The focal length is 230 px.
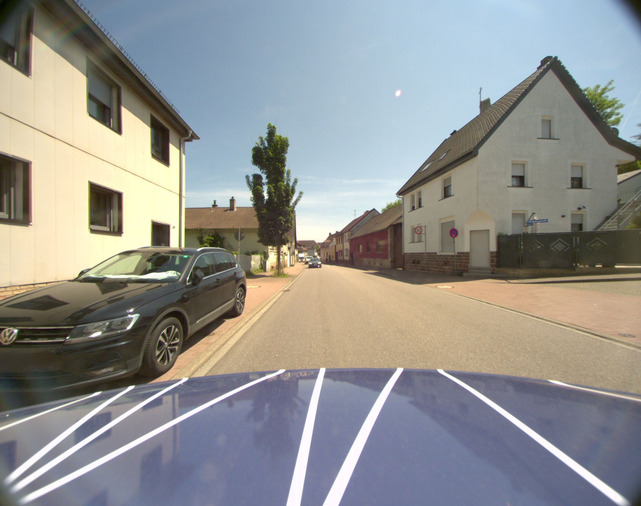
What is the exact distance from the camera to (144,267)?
453 centimetres

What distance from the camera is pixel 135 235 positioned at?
6.73 m

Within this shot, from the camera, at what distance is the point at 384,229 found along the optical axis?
975 inches

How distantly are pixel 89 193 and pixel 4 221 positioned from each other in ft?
5.68

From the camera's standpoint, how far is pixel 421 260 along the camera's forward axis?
18224 mm

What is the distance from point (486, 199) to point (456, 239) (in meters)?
2.68

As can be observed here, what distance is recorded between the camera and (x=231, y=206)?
77.4ft

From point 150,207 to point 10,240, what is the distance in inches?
146

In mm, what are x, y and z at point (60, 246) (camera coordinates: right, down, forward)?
(-5300, -138, 4742)

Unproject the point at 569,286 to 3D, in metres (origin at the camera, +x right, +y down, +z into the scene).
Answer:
(10.25, 1.39, 9.30)

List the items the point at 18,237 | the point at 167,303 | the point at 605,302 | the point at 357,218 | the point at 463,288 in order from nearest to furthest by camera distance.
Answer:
the point at 167,303 < the point at 18,237 < the point at 605,302 < the point at 463,288 < the point at 357,218

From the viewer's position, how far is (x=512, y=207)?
1259cm

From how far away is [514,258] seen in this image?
11.5 metres

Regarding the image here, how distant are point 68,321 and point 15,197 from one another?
3684 mm

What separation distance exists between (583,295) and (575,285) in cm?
185

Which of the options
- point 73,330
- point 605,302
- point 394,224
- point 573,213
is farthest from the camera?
point 394,224

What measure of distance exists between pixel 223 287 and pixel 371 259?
2740 centimetres

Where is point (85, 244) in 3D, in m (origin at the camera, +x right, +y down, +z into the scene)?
(-5.34, -0.20, 5.28)

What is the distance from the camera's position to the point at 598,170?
13.1m

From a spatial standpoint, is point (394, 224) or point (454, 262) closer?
point (454, 262)

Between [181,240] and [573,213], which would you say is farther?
[573,213]

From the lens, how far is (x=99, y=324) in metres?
2.33

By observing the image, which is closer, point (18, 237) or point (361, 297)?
point (18, 237)
